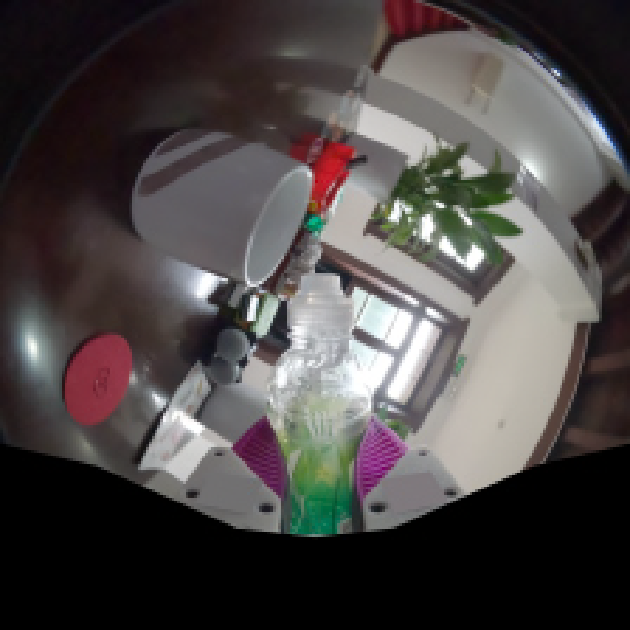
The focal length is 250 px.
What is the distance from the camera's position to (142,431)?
225 millimetres

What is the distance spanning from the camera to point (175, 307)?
0.724ft

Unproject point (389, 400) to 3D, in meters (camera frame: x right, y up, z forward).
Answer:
(1.233, -1.473, 3.850)

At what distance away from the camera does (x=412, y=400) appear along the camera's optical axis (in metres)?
3.761

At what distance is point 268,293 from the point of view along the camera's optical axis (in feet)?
1.457

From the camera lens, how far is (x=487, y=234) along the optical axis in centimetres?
47.0

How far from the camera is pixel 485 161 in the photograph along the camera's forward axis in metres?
0.860

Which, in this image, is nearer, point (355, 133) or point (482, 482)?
point (355, 133)

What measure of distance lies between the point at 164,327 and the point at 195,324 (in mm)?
71

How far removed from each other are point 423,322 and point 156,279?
4.066 m

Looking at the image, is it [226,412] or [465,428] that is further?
[465,428]

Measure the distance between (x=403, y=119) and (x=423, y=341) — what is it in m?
3.501

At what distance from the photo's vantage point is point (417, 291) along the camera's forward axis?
349.8cm

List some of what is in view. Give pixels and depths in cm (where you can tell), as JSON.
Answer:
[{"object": "small dark cup", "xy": [229, 352], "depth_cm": 35.5}, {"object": "green plant", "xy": [451, 203], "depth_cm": 46.5}, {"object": "grey table", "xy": [127, 282], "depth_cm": 13.6}, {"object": "clear plastic bottle", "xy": [319, 395]}, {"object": "red round coaster", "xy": [102, 372]}, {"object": "white mug", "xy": [274, 232], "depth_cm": 17.4}]

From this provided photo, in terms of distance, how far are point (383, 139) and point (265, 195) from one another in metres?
1.477

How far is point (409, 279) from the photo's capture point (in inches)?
138.00

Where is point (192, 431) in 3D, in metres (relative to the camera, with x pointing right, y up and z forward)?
(-0.278, -0.265, 0.453)

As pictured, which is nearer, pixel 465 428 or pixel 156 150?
pixel 156 150
